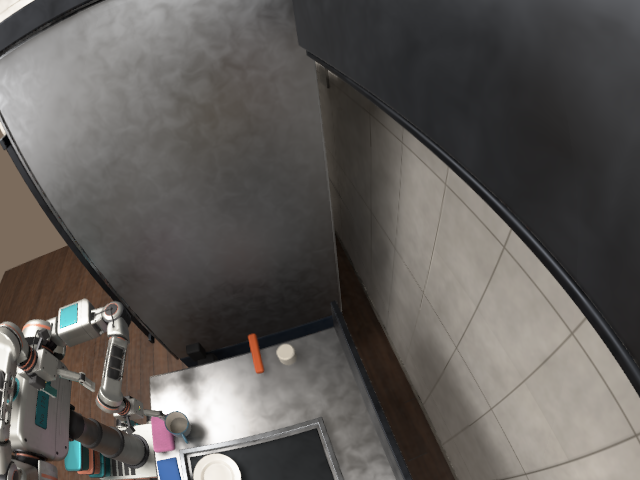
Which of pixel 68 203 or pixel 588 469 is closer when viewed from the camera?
pixel 588 469

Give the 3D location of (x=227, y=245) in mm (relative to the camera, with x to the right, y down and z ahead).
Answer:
(-344, 20, 1189)

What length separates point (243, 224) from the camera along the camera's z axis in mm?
1148

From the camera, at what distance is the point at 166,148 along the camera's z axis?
2.850 ft

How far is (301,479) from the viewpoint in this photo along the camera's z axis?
2.903ft

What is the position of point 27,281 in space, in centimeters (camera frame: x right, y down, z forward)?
(-377.2, 53.5, 302.1)

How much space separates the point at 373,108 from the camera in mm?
1352

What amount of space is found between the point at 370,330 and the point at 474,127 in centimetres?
223.3

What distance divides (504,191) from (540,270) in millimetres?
629

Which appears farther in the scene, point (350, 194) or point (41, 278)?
point (41, 278)

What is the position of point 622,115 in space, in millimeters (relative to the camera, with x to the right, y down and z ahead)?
(130, -53, 91)

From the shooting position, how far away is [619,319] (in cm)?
11.5

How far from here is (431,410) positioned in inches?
65.82

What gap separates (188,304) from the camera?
1340 millimetres

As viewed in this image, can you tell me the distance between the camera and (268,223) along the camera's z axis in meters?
1.18

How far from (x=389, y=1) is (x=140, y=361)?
277.7cm

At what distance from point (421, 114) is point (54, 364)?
0.89m

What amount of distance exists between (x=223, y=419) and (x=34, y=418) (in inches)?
27.56

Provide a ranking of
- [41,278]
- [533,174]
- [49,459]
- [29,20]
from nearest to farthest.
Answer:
1. [533,174]
2. [29,20]
3. [49,459]
4. [41,278]

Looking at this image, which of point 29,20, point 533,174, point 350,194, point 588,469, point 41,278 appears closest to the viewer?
point 533,174

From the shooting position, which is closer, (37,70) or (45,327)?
(37,70)

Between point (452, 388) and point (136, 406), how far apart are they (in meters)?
1.31

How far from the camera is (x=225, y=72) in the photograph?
780 mm
